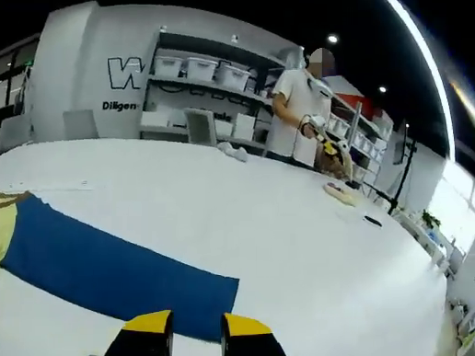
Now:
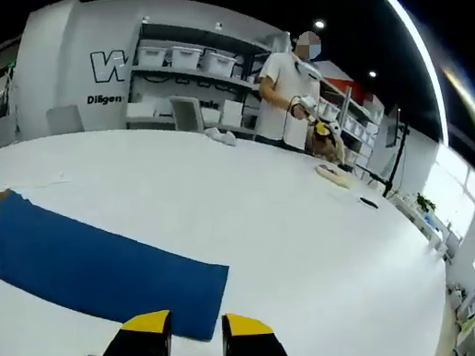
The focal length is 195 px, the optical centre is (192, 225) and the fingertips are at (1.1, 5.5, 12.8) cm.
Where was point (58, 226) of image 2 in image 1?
[76, 231]
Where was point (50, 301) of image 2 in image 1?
[68, 301]
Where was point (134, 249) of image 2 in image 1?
[148, 258]
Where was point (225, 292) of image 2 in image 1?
[235, 303]
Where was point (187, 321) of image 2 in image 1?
[195, 327]
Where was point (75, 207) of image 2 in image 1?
[90, 212]
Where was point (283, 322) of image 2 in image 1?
[289, 333]
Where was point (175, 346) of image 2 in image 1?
[176, 346]
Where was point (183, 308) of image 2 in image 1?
[192, 314]
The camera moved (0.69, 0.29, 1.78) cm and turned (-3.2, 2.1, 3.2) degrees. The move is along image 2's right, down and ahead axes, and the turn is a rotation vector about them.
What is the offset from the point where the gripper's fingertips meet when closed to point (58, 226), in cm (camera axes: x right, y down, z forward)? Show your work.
Match in image 1: (76, 231)
Lens distortion: too large to triangulate
Depth by eye ~ 22.1 cm
Right of the camera ~ -18.3 cm
Down from the camera ~ 0.1 cm
Offset = (right, down, depth) - fingertips = (-18.3, 0.1, 22.1) - (1.1, 5.5, 12.8) = (-19.4, -5.4, 9.3) cm
Would closing now pinch that exact spot? no
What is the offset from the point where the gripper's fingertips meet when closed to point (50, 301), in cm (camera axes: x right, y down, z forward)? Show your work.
Match in image 1: (68, 301)
Lens distortion: too large to triangulate
Depth by eye ~ 14.0 cm
Right of the camera ~ -13.7 cm
Down from the camera ~ 7.3 cm
Offset = (right, down, depth) - fingertips = (-13.7, 7.3, 14.0) - (1.1, 5.5, 12.8) = (-14.8, 1.8, 1.2) cm
Would closing now pinch that exact spot? no
